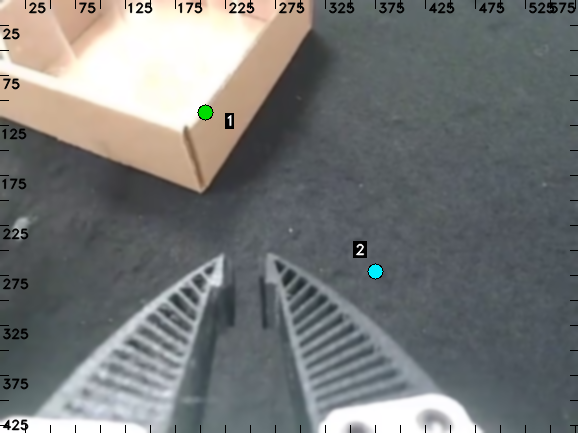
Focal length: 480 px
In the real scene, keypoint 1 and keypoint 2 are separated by 4.4 inches, point to point.
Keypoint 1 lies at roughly 9.1 inches from the camera.
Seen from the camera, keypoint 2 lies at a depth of 9.0 inches.
